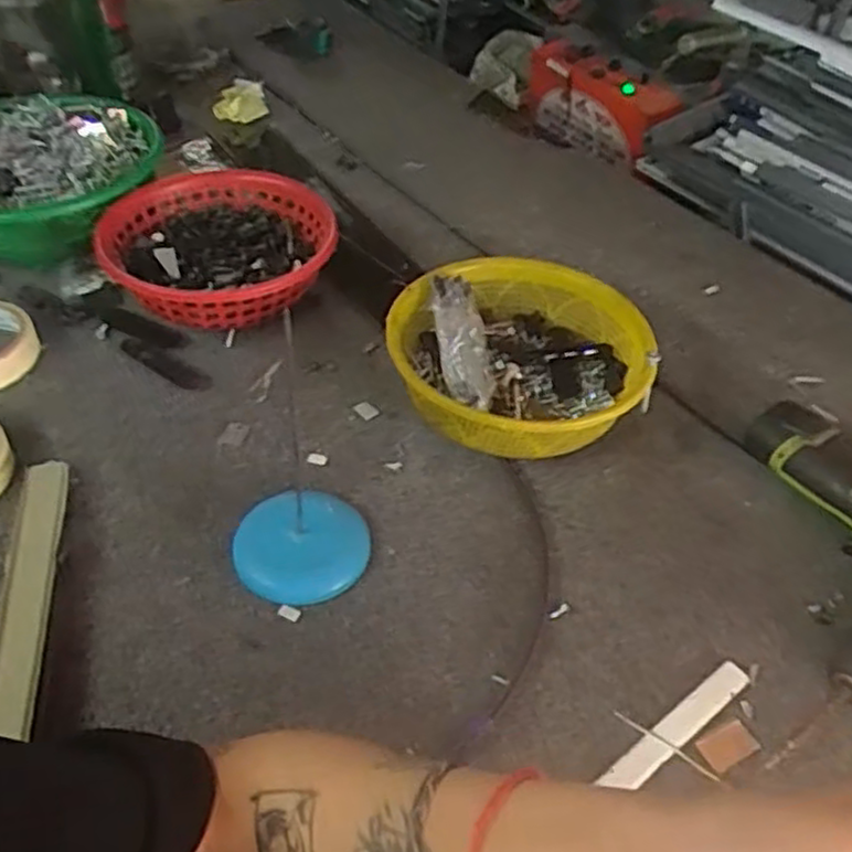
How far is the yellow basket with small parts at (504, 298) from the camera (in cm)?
61.3
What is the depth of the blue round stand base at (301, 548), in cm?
51.6
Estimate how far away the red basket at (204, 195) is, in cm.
69.3
